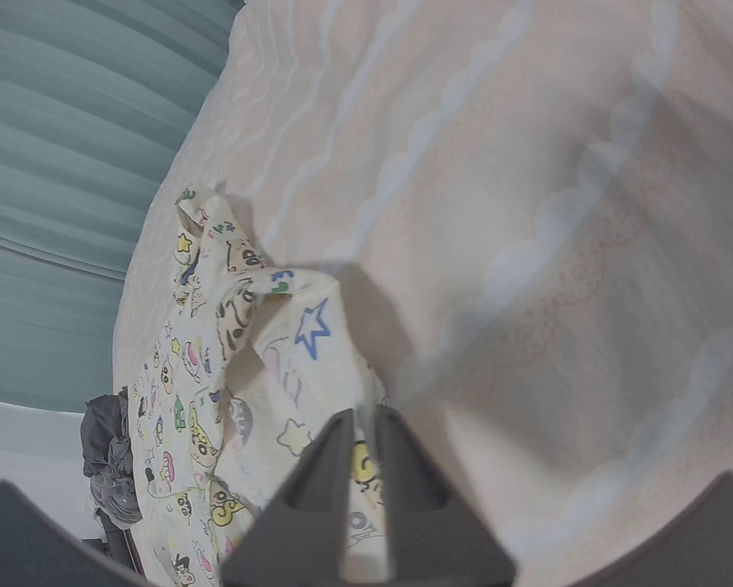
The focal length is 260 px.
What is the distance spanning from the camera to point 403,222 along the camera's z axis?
11.7cm

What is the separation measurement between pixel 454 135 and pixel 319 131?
11.3 centimetres

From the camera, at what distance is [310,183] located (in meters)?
0.164

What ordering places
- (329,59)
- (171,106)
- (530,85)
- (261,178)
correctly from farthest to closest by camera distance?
(171,106) → (261,178) → (329,59) → (530,85)

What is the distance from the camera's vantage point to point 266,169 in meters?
0.212

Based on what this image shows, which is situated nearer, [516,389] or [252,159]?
[516,389]

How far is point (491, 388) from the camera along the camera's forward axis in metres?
0.086

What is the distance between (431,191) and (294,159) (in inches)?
5.02

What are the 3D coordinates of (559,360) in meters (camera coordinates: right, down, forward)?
(0.063, 0.023, 0.073)

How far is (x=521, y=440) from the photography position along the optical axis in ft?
0.252

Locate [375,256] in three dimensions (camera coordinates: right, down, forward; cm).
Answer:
(0.4, -1.8, 12.6)

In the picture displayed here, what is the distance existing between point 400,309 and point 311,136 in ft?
0.491

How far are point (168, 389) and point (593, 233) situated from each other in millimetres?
427

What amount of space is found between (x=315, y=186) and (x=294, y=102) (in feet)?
0.400

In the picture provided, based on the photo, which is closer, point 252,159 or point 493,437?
point 493,437

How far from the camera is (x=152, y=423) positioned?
320mm

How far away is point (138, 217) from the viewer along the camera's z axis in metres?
1.081

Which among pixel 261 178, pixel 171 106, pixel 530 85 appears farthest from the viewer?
pixel 171 106

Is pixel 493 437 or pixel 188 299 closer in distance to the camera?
pixel 493 437

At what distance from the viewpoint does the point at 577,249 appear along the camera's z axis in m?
0.071

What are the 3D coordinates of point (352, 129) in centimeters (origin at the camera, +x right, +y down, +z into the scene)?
(-0.8, -10.0, 14.2)

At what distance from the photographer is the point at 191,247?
0.814 ft

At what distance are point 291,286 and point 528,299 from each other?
95mm
